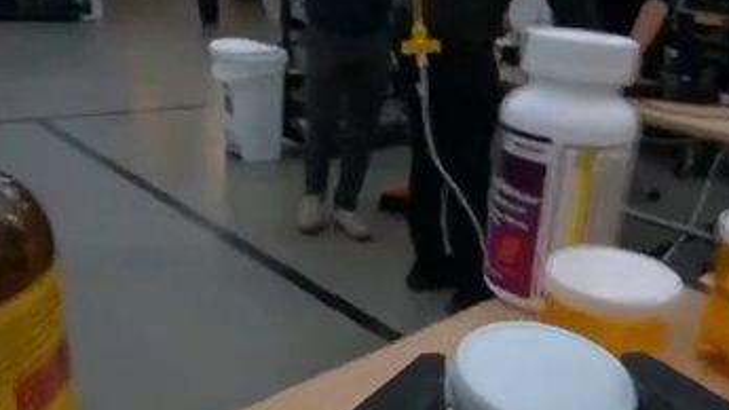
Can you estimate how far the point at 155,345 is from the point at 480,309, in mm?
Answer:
1999 millimetres
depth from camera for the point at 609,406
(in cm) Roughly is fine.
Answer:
9 centimetres
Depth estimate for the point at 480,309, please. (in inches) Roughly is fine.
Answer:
13 inches
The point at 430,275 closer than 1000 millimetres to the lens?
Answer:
No
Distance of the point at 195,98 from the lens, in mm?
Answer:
4947 millimetres
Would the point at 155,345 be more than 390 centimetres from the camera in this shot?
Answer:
No
